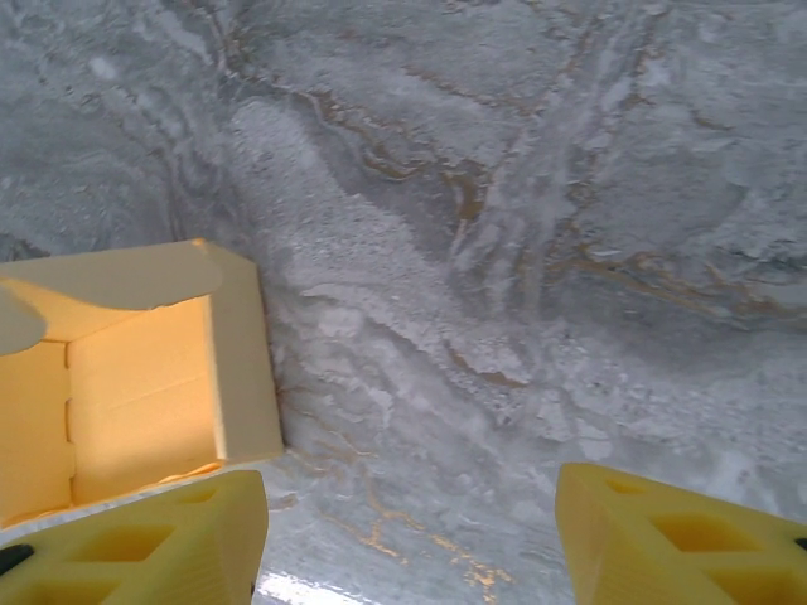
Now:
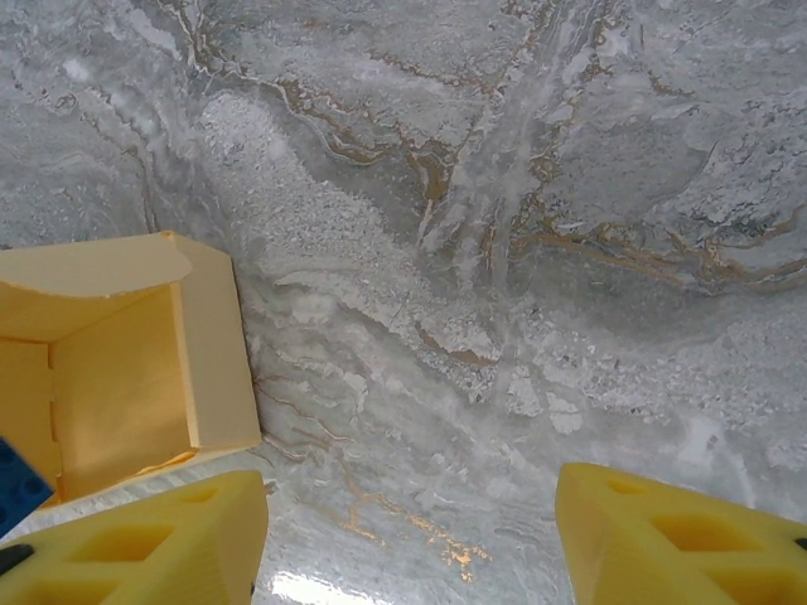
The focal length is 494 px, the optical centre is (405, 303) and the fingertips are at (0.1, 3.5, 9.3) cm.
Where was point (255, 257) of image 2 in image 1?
[281, 267]
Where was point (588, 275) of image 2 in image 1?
[621, 303]
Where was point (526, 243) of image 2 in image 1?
[560, 268]
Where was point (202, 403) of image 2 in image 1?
[229, 415]
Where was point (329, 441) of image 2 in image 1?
[353, 456]
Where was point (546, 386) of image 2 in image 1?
[576, 412]
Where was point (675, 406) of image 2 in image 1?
[706, 439]
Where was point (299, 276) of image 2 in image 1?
[327, 288]
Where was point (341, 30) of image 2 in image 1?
[376, 44]
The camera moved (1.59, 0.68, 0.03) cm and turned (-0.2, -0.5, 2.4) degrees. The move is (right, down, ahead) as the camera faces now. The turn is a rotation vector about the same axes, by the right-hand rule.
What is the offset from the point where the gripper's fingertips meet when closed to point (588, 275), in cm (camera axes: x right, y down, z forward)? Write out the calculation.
In image 1: (621, 303)
Lens distortion: small
Without the rotation = (621, 303) rotated by (0.2, 0.5, -2.4) degrees = (626, 292)
Disparity in x = 626 - 588 = 38 px
Pixels from centre = 626 - 405 = 221 px
Depth = (focal length · move right - pixels from centre · move ahead) / disparity = (494 · 1.59 - 221 · 0.03) / 38 = (785.46 - 6.63) / 38 = 778.83 / 38 = 20.5 cm
Right of the camera = (x - centre x) · depth / focal length = (588 - 405) · 20.5 / 494 = 7.6 cm
Down from the camera = (y - centre y) · depth / focal length = (275 - 303) · 20.5 / 494 = -1.2 cm
Offset = (right, down, depth) - fingertips = (7.6, -1.2, 20.5) - (0.1, 3.5, 9.3) = (7.5, -4.7, 11.2) cm
If I closed now, would that point be between the fingertips? no
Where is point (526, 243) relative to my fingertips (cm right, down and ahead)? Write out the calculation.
In image 1: (560, 268)
Lens distortion: small
Without the rotation = (560, 268) rotated by (0.2, 0.5, -2.4) degrees = (563, 260)
Disparity in x = 563 - 526 = 37 px
Pixels from centre = 563 - 405 = 158 px
Depth = (focal length · move right - pixels from centre · move ahead) / disparity = (494 · 1.59 - 158 · 0.03) / 37 = (785.46 - 4.74) / 37 = 780.72 / 37 = 21.1 cm
Right of the camera = (x - centre x) · depth / focal length = (526 - 405) · 21.1 / 494 = 5.2 cm
Down from the camera = (y - centre y) · depth / focal length = (243 - 303) · 21.1 / 494 = -2.6 cm
Offset = (right, down, depth) - fingertips = (5.2, -2.6, 21.1) - (0.1, 3.5, 9.3) = (5.1, -6.1, 11.8) cm
If I closed now, would that point be between the fingertips? no
